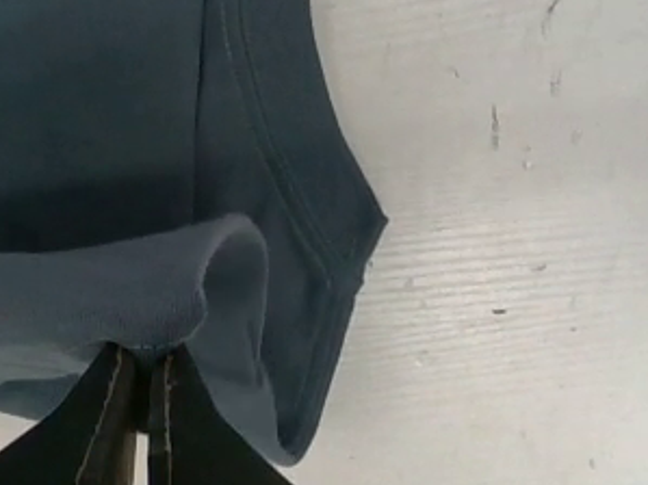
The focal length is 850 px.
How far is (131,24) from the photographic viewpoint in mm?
292

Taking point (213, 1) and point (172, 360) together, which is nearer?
point (172, 360)

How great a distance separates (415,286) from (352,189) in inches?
1.80

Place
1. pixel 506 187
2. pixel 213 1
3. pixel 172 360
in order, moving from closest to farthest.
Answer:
pixel 172 360, pixel 213 1, pixel 506 187

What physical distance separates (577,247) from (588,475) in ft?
0.307

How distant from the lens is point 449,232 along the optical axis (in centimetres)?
32.2

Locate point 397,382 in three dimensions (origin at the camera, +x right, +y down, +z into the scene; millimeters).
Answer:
(27, 54, 337)

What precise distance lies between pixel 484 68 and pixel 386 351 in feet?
0.360

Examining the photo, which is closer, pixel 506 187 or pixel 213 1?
pixel 213 1

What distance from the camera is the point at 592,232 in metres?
0.324

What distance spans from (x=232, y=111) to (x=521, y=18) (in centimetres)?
10.2

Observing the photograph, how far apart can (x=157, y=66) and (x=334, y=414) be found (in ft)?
0.496

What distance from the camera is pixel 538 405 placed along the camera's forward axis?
341 mm

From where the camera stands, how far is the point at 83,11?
0.290 meters

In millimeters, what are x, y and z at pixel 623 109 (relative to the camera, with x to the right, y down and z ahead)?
(101, -46, 313)

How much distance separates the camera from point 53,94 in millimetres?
296

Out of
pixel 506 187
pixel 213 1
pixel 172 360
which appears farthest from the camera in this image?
pixel 506 187

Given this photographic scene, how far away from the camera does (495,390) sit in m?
0.339

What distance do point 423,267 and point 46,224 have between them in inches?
5.59

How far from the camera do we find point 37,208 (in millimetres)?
307

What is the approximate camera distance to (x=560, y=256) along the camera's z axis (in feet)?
1.068

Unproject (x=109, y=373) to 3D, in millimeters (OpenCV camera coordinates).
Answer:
(-30, 19, 117)

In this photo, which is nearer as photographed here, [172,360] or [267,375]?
[172,360]
